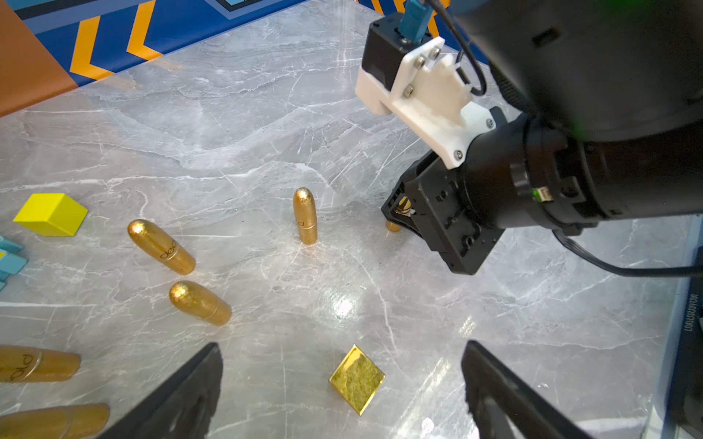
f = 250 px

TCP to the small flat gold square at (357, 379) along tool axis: 2 cm
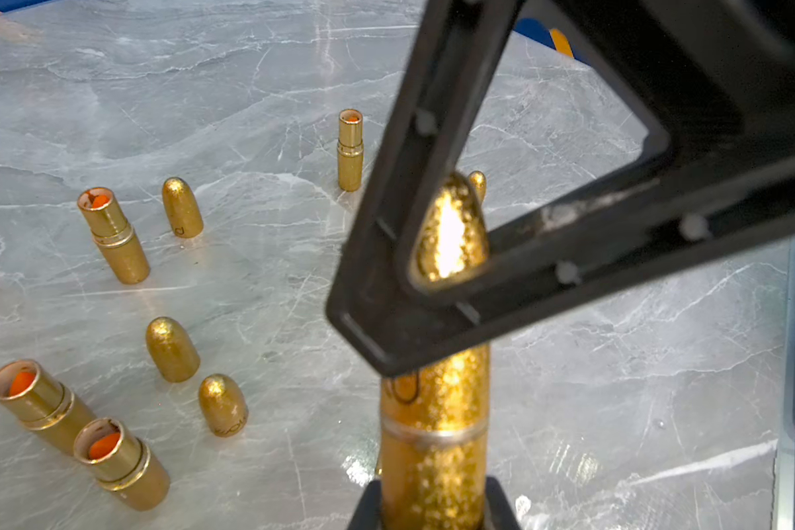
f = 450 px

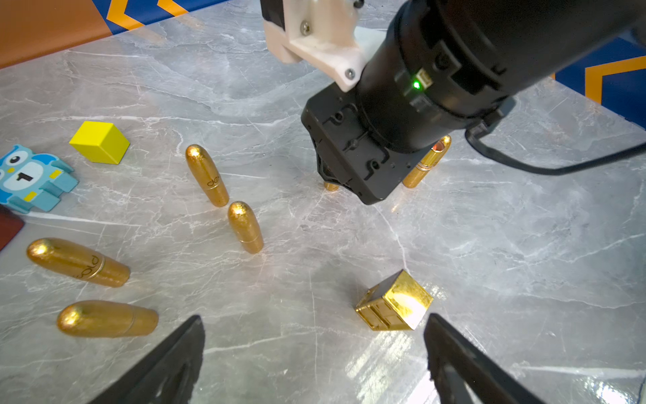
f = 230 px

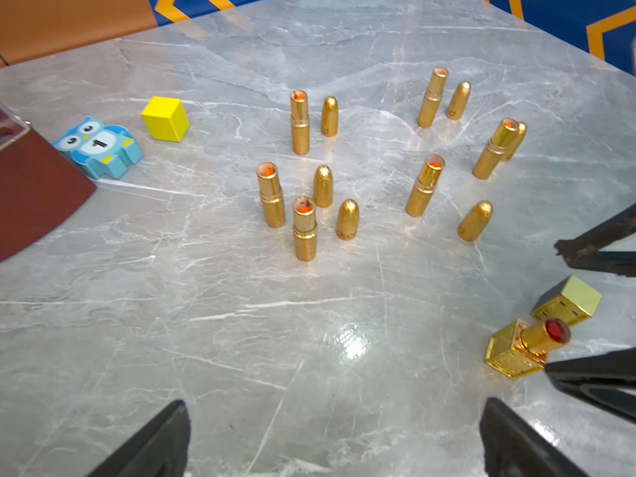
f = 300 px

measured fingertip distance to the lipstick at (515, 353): 15 cm
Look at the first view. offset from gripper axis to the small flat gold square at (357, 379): right: 1 cm, then down: 5 cm
